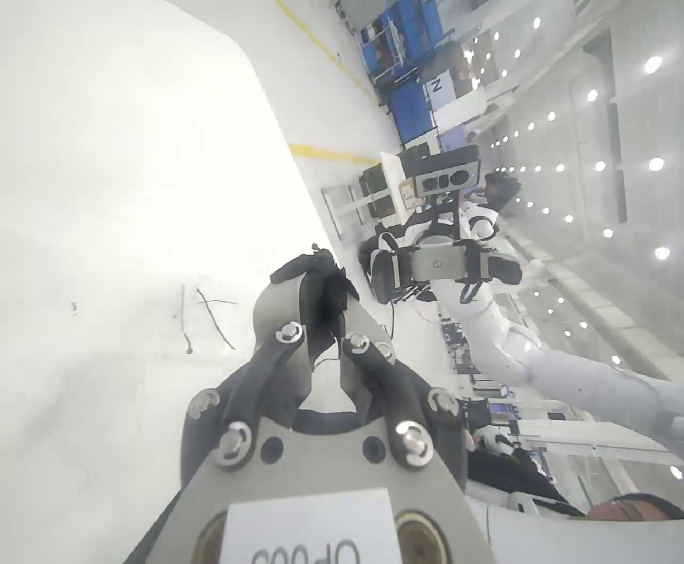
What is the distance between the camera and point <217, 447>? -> Maybe 0.061 m.
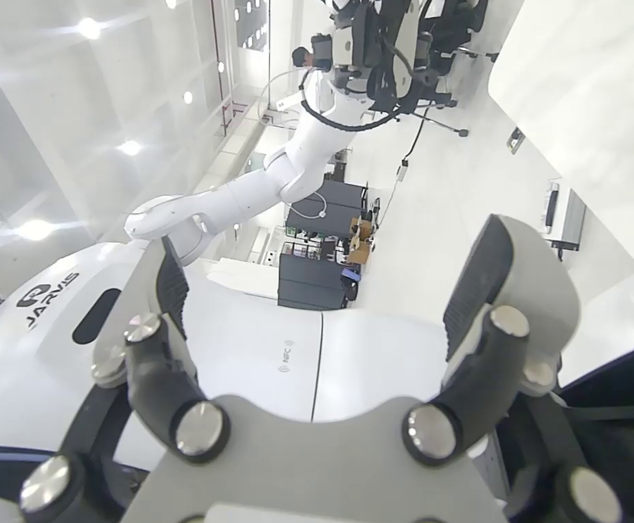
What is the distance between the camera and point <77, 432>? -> Maybe 0.071 m.
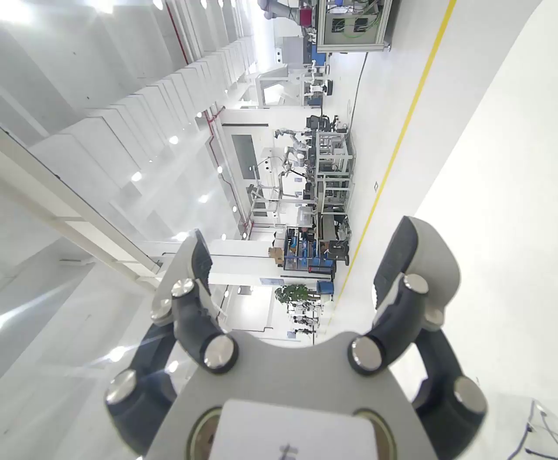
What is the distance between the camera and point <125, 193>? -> Maybe 3.521 m.
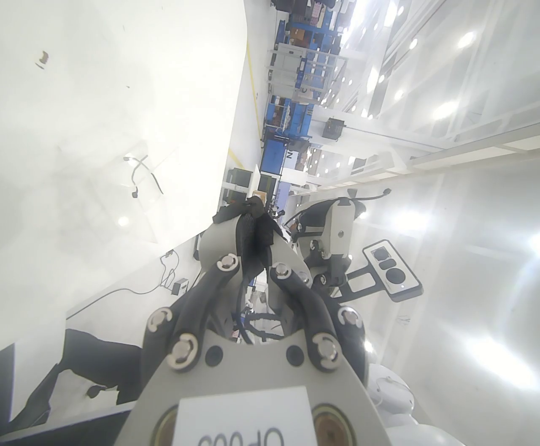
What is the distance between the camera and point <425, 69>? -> Maybe 4.307 m.
